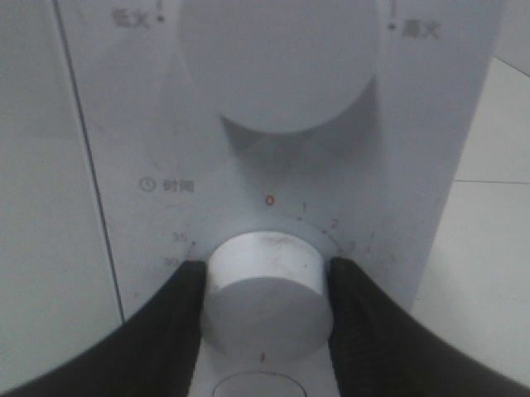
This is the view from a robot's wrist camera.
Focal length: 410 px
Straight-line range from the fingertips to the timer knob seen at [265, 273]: 0.8 in.
